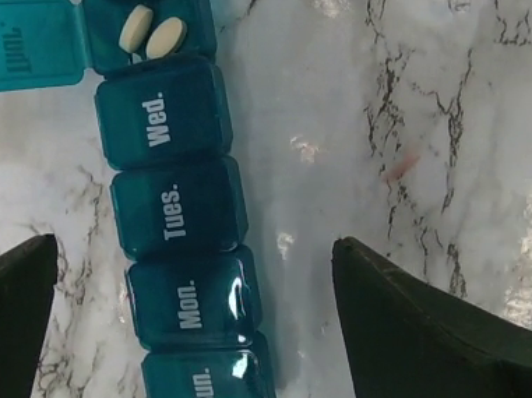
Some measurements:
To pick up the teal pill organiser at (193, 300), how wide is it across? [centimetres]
2.8 cm.

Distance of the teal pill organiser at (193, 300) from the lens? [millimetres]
165 mm.

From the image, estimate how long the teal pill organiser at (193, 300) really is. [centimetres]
4.0 cm.

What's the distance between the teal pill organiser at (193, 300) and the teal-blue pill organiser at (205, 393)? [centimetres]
2.9 cm.

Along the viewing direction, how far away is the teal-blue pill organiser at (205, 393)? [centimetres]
16.7 cm.

